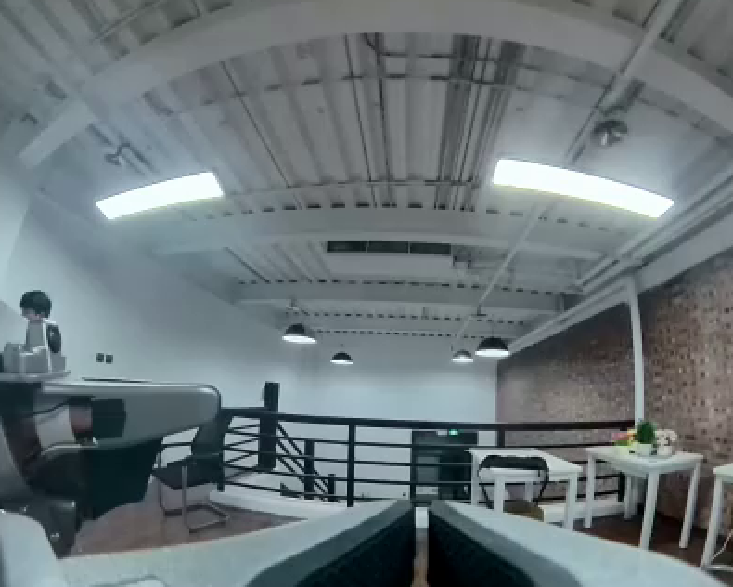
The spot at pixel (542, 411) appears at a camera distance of 4.20 meters.
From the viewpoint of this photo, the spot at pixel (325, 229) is 2.82 meters away.
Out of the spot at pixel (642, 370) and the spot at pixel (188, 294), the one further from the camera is the spot at pixel (188, 294).
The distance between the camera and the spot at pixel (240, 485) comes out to 2.39 meters.
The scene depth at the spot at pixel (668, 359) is 1.66 meters.
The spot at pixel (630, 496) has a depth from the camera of 1.46 meters.
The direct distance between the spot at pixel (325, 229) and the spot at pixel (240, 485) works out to 2.71 meters.
